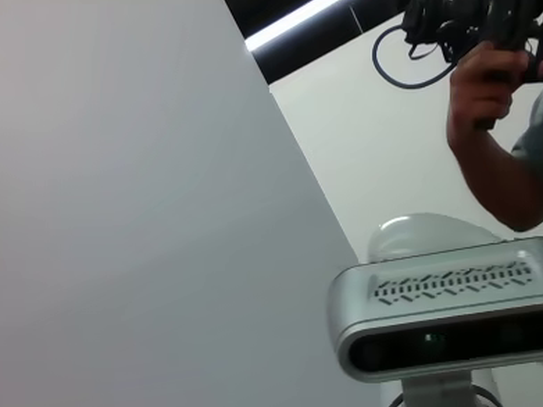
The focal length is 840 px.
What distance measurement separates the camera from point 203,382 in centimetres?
84.1

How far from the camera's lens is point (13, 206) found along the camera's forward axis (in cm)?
95.1

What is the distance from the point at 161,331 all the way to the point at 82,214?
0.542 feet

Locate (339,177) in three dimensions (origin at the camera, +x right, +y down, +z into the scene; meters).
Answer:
(0.247, -0.096, 3.075)

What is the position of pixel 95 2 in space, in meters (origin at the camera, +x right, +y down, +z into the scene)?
(-0.210, -0.240, 1.035)

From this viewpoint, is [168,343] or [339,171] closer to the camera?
[168,343]

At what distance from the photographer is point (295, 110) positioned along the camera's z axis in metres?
3.301

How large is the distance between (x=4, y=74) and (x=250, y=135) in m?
0.312

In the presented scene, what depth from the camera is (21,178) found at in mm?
962

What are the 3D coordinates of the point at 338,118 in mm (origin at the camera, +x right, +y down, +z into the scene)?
(251, -319, 3202)

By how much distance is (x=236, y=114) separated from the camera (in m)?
0.949

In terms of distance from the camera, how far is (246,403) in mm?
826

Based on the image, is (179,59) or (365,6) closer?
(179,59)

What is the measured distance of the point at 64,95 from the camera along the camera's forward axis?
3.260 ft

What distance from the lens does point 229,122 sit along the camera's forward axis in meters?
0.946

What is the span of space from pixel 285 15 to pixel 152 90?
3.470m

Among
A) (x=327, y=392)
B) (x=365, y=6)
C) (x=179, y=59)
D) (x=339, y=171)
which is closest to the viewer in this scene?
(x=327, y=392)

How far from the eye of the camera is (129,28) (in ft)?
3.326

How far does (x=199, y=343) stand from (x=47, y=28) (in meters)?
0.437

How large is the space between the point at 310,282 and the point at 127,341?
0.199 metres

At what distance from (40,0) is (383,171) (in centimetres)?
209.1

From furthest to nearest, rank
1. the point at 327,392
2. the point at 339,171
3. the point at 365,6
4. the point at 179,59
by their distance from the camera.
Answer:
1. the point at 365,6
2. the point at 339,171
3. the point at 179,59
4. the point at 327,392

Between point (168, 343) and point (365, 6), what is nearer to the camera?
point (168, 343)
